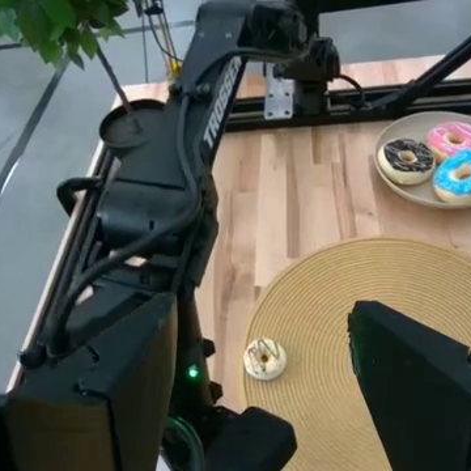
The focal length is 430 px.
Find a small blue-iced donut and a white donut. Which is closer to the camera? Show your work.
Small blue-iced donut: pixel (465, 178), depth ≈ 57.3 cm
White donut: pixel (264, 357), depth ≈ 50.1 cm
Comparison: 50.1 < 57.3
Closer to the camera: white donut
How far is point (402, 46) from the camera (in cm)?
233.4
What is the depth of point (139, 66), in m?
2.605
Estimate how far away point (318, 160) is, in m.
0.702
